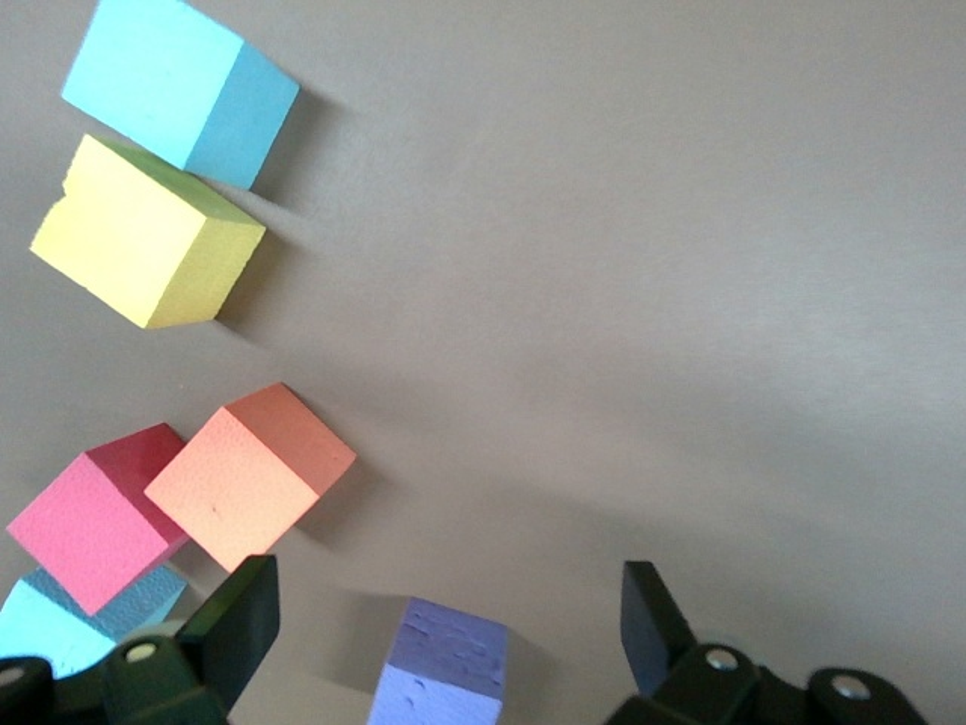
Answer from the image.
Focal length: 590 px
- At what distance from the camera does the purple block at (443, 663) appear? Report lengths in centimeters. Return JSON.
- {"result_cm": 29.3}
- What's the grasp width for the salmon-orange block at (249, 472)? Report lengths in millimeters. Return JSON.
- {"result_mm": 82}
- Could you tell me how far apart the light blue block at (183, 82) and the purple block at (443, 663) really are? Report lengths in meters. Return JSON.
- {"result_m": 0.290}
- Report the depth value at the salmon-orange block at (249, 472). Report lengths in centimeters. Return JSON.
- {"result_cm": 26.5}
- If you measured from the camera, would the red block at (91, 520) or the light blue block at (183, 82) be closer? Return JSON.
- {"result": "light blue block"}
